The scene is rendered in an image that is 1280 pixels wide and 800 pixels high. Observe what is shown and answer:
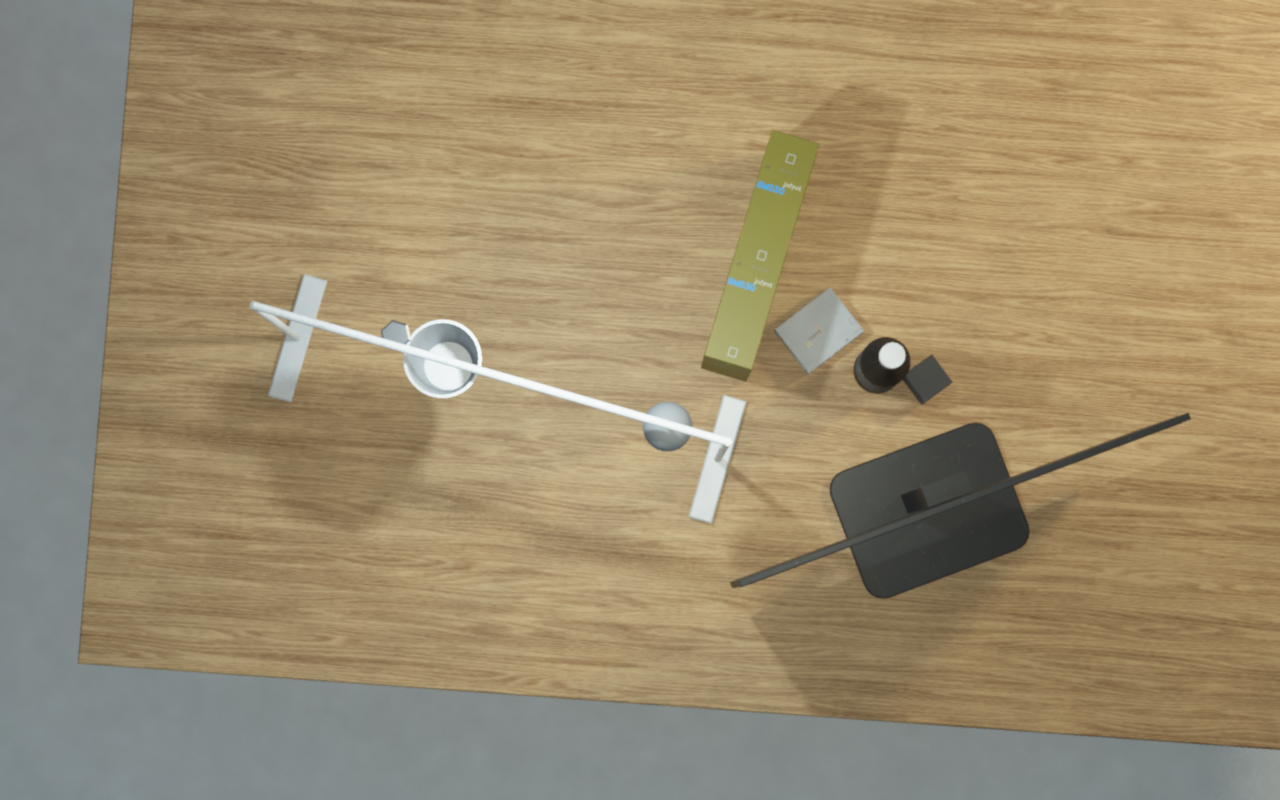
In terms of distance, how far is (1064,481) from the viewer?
368.6 centimetres

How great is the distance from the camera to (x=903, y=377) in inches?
139.85

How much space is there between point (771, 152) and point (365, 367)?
595 millimetres

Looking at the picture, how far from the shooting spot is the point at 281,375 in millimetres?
3683

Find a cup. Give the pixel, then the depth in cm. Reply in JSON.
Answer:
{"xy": [447, 346], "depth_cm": 340.2}

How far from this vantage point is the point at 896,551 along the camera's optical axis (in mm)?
3670

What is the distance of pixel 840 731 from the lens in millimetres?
4417

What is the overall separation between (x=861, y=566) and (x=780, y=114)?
1.909ft

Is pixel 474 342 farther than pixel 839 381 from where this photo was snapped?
No

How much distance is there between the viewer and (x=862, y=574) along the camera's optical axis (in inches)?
144.41

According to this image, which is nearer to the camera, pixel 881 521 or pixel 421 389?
pixel 421 389

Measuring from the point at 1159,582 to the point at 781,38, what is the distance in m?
0.837

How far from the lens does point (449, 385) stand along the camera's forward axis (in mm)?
3399

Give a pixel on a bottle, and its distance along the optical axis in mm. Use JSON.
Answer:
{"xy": [881, 365], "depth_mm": 3492}

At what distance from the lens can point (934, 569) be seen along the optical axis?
3.668 meters

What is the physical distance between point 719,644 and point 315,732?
0.970m

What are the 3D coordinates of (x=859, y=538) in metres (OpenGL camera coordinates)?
(0.245, -0.155, -3.266)

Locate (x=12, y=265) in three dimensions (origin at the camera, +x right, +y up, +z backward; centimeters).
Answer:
(-95.7, 20.5, -446.5)
